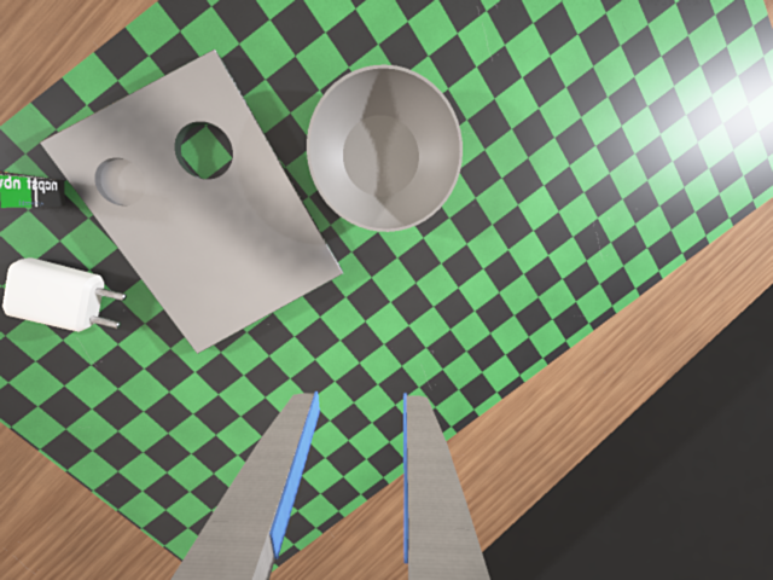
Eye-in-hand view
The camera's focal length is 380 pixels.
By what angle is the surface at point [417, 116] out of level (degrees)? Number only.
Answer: 41
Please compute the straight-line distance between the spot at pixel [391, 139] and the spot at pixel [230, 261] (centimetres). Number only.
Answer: 13
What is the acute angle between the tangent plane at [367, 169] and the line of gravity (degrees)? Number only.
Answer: 90
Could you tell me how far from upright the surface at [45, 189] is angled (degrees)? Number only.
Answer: 0
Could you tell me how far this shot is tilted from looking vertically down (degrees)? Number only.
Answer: 16
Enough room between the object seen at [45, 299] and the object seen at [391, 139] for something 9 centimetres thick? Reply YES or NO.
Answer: YES.
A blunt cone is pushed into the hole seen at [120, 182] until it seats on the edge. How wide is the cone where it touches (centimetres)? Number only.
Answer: 3
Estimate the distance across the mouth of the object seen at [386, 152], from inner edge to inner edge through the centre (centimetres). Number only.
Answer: 9
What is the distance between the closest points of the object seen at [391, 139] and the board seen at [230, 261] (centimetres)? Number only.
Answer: 2
